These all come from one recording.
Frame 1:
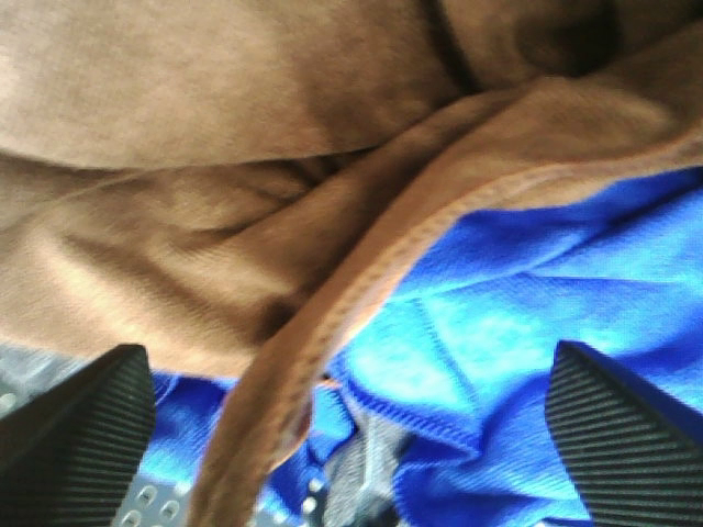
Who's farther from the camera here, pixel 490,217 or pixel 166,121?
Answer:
pixel 490,217
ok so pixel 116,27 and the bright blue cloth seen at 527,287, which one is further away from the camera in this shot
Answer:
bright blue cloth seen at 527,287
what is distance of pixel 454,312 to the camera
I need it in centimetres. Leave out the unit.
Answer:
16.0
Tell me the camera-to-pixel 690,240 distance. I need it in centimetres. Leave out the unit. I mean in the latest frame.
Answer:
13.3
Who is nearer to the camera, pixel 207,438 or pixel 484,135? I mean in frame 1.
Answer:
pixel 484,135
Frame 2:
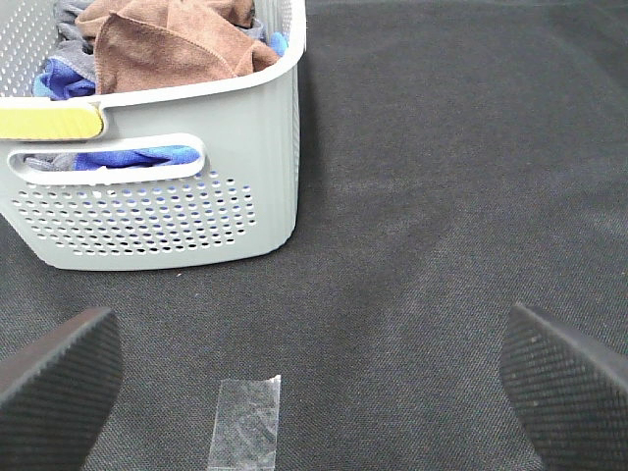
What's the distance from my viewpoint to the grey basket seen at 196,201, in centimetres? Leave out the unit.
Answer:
35.6
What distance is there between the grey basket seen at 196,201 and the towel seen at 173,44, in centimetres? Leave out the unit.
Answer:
17.2
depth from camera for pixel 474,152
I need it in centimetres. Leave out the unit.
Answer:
51.8
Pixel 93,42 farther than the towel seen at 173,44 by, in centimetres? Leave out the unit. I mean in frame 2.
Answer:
7.1
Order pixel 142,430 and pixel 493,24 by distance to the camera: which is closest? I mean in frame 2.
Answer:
pixel 142,430
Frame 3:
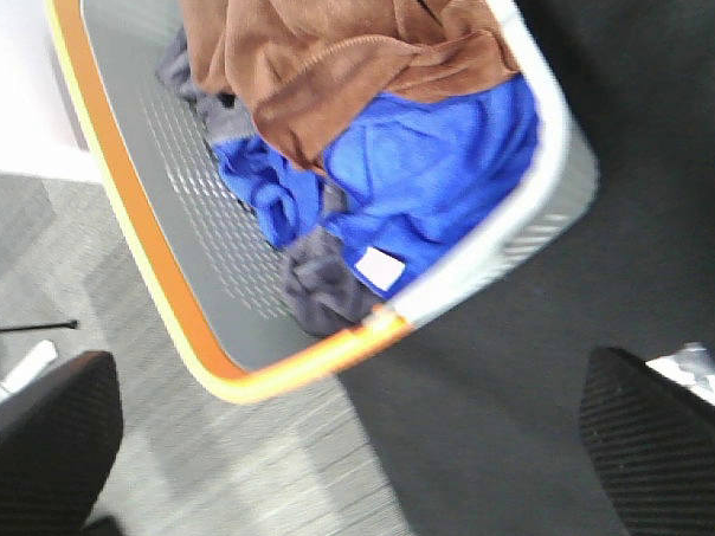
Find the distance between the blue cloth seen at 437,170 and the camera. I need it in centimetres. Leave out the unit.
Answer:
39.8
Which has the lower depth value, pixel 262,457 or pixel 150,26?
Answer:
pixel 150,26
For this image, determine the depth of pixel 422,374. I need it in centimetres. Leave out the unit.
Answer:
49.3
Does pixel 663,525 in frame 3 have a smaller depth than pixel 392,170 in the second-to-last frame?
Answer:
Yes.
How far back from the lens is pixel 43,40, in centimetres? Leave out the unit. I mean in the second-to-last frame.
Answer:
50.1
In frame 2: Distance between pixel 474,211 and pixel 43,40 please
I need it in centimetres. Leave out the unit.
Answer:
46.6
